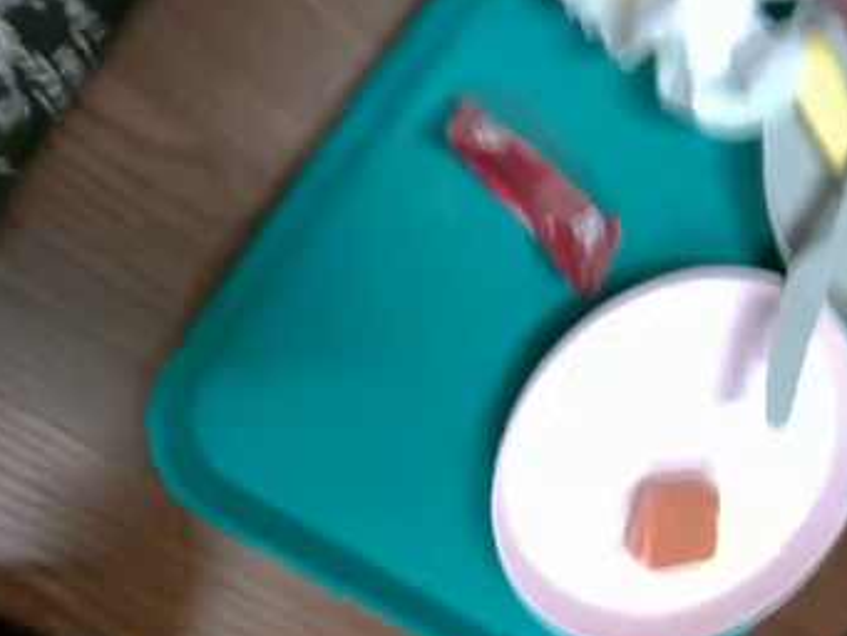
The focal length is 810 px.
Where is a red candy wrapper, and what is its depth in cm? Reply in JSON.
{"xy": [570, 224], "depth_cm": 31.2}
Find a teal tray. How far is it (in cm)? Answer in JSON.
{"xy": [393, 306], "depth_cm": 32.1}
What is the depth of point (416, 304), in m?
0.323
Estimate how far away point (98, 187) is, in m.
0.282
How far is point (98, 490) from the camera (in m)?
0.318
